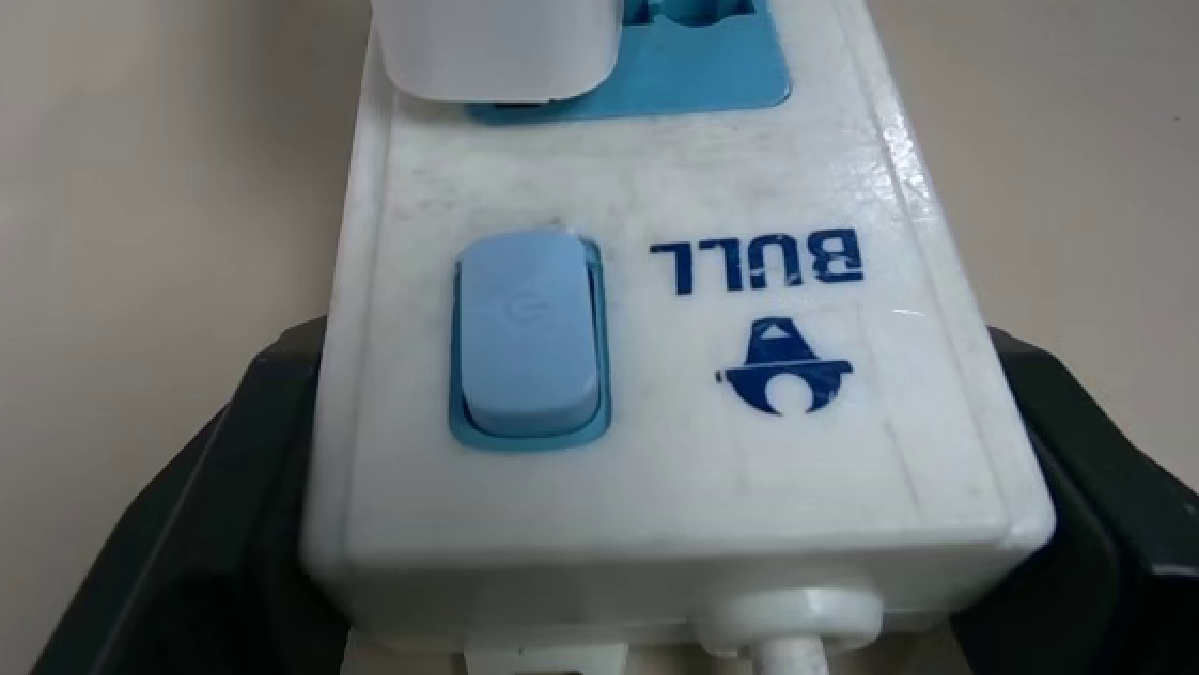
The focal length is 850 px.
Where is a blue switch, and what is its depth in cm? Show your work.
Pixel: (526, 330)
Edges: (530, 229), (530, 449)
Size in pixels = 449 − 229 = 220 px
Physical size ≈ 1.9 cm
Depth = focal length × physical size ÷ size in pixels = 850 × 1.9 ÷ 220 = 7.3 cm
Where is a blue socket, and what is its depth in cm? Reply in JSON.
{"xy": [689, 43], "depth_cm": 8.8}
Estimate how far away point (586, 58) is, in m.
0.080
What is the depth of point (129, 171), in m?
0.130
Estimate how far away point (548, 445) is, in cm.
6.7
